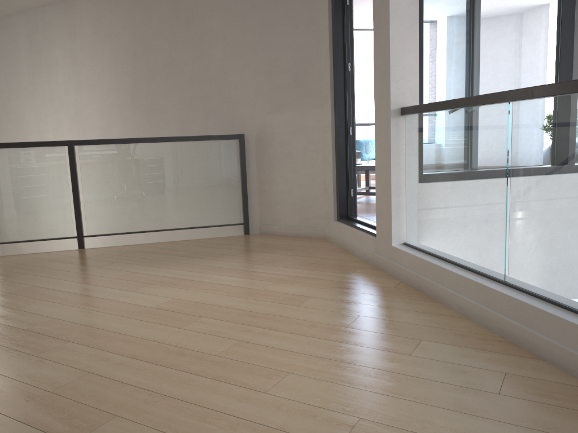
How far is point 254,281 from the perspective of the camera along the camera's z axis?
11.0 feet

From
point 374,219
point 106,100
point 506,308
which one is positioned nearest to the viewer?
point 506,308

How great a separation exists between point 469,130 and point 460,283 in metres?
0.79

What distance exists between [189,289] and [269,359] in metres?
1.22

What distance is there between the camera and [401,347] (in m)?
2.20

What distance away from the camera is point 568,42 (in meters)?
3.57

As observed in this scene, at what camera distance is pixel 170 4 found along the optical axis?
205 inches

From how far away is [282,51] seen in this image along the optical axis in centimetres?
464

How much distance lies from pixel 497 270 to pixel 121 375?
5.84 ft

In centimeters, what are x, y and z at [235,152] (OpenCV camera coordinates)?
(-52, -63, 491)

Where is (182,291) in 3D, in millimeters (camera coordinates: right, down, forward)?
(-672, 476, 3162)

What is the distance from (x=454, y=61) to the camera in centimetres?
345

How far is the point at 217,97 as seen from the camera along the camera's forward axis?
5089 mm

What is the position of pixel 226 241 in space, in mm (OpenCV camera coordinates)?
(-594, 237, 4727)

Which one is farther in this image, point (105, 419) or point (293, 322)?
point (293, 322)

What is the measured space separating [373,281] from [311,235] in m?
1.59

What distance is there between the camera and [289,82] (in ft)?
15.2

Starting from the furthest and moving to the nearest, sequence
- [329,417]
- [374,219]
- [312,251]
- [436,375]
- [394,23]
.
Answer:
[374,219], [312,251], [394,23], [436,375], [329,417]

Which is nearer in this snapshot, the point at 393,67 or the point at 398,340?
the point at 398,340

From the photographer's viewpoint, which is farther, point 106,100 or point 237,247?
point 106,100

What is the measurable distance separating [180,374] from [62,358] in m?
0.60

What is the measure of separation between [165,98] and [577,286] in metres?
4.55

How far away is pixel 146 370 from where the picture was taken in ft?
6.78
